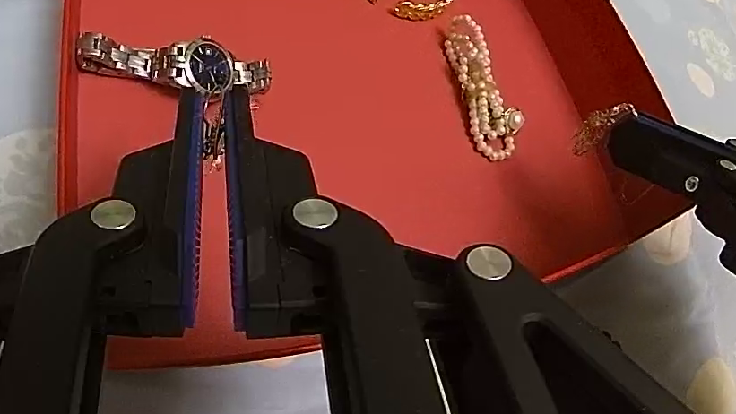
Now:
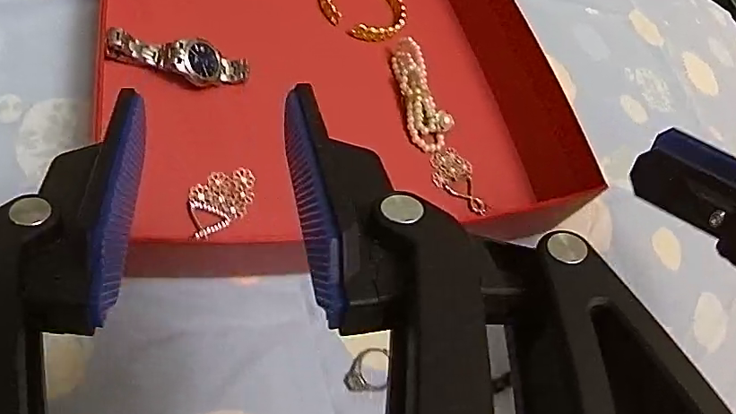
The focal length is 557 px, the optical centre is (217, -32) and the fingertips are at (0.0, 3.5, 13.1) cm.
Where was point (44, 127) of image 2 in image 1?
[7, 172]
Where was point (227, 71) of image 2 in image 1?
[242, 78]
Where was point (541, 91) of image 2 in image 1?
[624, 76]
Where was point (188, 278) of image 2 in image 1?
[212, 364]
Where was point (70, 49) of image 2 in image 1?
[36, 62]
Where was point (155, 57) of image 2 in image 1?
[147, 67]
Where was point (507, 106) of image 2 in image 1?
[580, 94]
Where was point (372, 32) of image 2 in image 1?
[419, 10]
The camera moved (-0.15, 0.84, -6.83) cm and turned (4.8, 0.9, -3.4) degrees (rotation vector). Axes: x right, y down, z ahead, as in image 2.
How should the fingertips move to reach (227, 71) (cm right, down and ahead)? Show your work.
In image 1: (242, 78)
Lens distortion: small
Corrected for the turn = (242, 78) rotated by (-4.8, -0.9, 3.4) degrees = (226, 128)
Parallax in y = 128 − 71 = 57 px
Pixels from centre = 128 − (-32) = 160 px
Depth = (focal length × move down − pixels from centre × move ahead) ÷ parallax = (557 × 0.84 − 160 × (-6.83)) ÷ 57 = (467.88 − (-1092.8)) ÷ 57 = 1560.68 ÷ 57 = 27.4 cm
Right of the camera = (x − centre x) × depth ÷ focal length = (227 − 217) × 27.4 ÷ 557 = 0.5 cm
Down from the camera = (y − centre y) × depth ÷ focal length = (71 − (-32)) × 27.4 ÷ 557 = 5.1 cm
From the fingertips = (right, down, depth) − fingertips = (0.5, 5.1, 27.4) − (0.0, 3.5, 13.1) = (0.5, 1.6, 14.3) cm
Between the fingers? no
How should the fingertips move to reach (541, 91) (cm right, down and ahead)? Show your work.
In image 1: (624, 76)
Lens distortion: too large to triangulate
Depth ≈ 26.8 cm
Right of the camera ≈ 18.1 cm
Down from the camera ≈ 6.9 cm
From the fingertips = (right, down, depth) − fingertips = (18.1, 6.9, 26.8) − (0.0, 3.5, 13.1) = (18.1, 3.4, 13.7) cm
Between the fingers? no
